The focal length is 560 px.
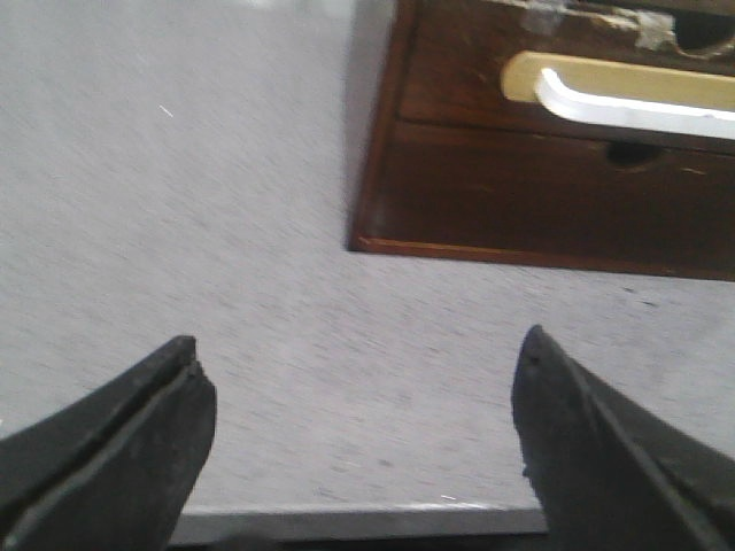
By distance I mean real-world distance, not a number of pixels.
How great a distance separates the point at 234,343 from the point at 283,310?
0.04 meters

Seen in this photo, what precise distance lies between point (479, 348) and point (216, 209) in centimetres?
21.9

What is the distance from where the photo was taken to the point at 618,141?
35.5 centimetres

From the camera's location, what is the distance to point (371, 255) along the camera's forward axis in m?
0.42

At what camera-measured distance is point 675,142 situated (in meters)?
0.36

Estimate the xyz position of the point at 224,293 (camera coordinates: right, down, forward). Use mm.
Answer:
(-94, 28, 370)

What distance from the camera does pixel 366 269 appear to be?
406 millimetres

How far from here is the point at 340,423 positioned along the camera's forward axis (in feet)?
1.04

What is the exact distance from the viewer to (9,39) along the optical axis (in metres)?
0.57

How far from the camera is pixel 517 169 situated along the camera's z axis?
366 mm

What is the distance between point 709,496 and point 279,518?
0.25 meters

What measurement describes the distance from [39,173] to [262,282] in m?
0.20

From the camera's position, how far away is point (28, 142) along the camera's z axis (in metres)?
0.45

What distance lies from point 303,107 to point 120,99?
16.7 cm

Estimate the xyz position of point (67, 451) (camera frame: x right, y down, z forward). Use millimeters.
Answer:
(-37, 25, 70)

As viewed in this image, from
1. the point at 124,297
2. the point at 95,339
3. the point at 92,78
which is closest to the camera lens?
the point at 95,339

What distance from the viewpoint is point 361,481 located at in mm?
294

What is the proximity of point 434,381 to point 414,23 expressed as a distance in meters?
0.21

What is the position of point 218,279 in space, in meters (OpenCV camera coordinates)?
(-0.100, 0.020, 0.378)

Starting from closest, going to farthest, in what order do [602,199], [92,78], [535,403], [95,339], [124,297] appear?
[535,403]
[95,339]
[124,297]
[602,199]
[92,78]

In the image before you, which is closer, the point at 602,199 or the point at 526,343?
the point at 526,343

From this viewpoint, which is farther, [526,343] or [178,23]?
[178,23]

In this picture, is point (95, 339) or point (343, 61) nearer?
point (95, 339)
